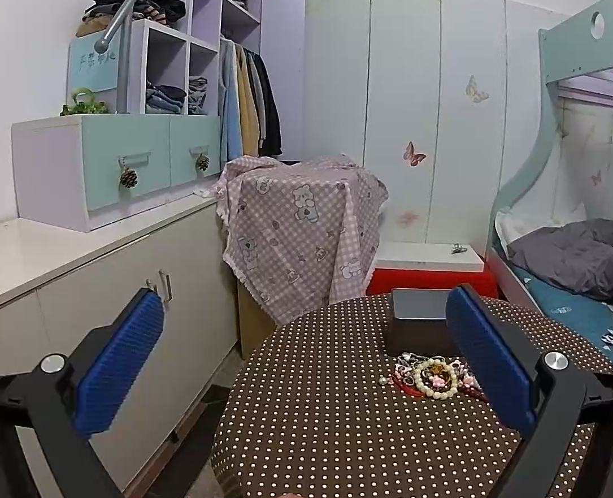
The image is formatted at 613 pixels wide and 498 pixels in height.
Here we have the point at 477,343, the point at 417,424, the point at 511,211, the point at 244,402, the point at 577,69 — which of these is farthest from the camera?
the point at 511,211

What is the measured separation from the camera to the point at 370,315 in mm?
594

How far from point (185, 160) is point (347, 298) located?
0.731m

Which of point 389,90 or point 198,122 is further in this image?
point 389,90

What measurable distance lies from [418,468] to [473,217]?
5.767 ft

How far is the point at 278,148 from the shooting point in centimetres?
171.3

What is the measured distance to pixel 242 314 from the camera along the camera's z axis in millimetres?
1439

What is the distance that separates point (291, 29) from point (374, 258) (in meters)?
1.267

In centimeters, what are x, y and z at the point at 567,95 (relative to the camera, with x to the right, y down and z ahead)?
(148.8, -78.8, 141.6)

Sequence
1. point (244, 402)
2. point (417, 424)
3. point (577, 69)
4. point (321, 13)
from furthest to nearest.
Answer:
point (321, 13) > point (577, 69) > point (244, 402) > point (417, 424)

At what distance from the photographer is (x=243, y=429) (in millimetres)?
346

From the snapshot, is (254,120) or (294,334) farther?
(254,120)

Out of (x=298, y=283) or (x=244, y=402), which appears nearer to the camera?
(x=244, y=402)

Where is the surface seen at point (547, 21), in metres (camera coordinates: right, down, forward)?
(1.407, -1.223, 1.316)

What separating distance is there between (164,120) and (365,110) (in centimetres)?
112.8

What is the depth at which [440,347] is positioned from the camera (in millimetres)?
464

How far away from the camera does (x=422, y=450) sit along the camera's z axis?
0.312m

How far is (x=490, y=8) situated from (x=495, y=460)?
6.707ft

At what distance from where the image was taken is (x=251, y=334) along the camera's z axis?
4.798ft

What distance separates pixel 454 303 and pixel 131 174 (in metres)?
0.903

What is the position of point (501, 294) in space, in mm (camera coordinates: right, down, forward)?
(988, 268, 1578)

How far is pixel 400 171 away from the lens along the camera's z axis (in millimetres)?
1801

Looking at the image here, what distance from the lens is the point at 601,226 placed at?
1311 mm
